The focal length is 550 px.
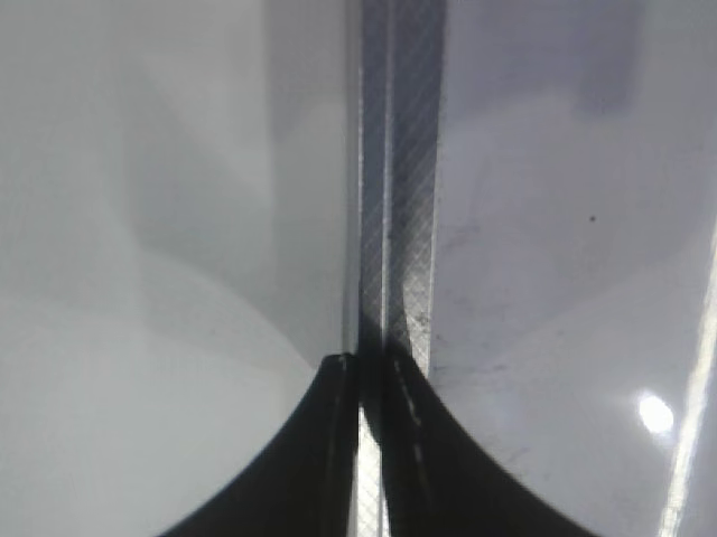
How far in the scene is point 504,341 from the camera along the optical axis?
0.11 meters

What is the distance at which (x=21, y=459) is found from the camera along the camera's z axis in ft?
0.36

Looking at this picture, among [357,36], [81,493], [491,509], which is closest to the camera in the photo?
[491,509]

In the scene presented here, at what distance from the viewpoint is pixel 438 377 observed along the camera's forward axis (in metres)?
0.11

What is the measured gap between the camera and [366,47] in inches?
3.57

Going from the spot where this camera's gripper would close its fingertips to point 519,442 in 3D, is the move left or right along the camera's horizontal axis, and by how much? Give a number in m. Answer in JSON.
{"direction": "right", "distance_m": 0.031}

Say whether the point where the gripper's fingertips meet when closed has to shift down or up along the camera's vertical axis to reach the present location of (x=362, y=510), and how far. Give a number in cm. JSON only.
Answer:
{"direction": "down", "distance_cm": 2.2}

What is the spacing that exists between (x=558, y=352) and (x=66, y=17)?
0.11m

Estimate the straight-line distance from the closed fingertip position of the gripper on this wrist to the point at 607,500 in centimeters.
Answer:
5.8

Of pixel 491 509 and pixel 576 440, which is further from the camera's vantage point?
pixel 576 440

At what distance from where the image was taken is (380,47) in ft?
0.30

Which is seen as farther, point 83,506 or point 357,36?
point 83,506

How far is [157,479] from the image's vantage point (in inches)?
4.58

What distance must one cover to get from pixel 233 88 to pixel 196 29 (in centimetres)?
1.1

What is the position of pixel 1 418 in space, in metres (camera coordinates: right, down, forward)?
(-0.068, 0.032, 0.106)

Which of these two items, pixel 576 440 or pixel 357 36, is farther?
pixel 576 440

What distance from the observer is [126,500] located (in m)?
0.12

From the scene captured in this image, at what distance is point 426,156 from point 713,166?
0.05 m

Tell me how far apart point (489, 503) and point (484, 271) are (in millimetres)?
46

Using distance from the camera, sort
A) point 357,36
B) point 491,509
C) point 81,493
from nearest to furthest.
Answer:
point 491,509 < point 357,36 < point 81,493

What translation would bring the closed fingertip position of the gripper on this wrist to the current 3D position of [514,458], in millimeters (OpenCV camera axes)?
(31, 10, 0)

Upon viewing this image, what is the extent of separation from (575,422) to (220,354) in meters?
0.07

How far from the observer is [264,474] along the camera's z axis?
0.242 ft

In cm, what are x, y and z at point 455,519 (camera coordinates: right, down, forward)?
(1.1, 3.1, 6.3)

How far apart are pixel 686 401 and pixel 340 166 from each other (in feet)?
0.29

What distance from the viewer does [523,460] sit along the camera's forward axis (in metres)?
0.12

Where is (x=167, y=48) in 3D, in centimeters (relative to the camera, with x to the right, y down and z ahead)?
(-3.1, -3.3, 9.1)
